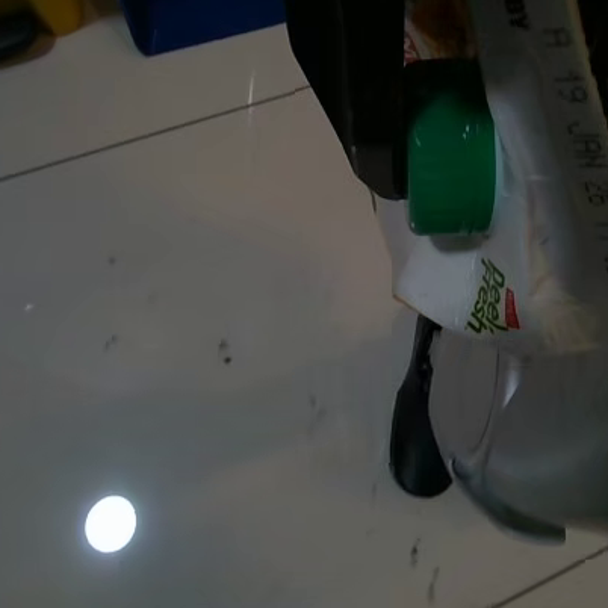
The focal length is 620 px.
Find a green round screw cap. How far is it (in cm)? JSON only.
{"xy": [454, 130], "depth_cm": 8.1}
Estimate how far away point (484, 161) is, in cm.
8.1
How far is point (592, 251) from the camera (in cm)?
7.7
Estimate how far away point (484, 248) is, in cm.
9.4
